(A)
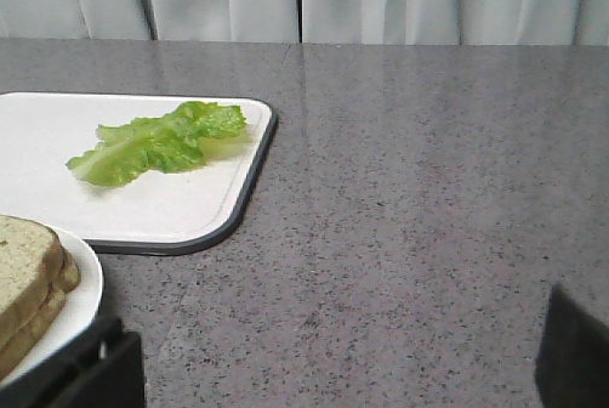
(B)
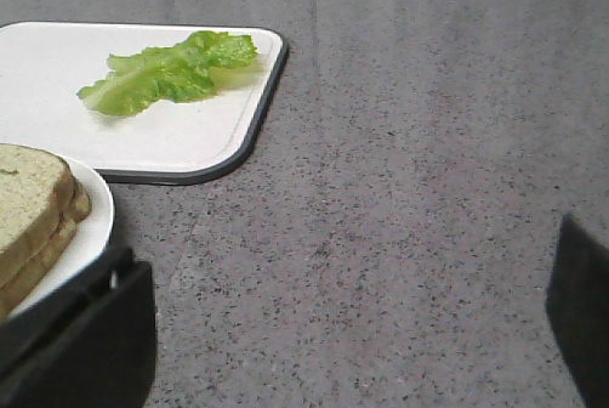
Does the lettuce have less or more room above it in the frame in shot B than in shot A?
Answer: Less.
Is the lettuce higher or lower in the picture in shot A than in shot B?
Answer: Lower.
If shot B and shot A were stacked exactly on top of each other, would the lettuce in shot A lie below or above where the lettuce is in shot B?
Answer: Below.
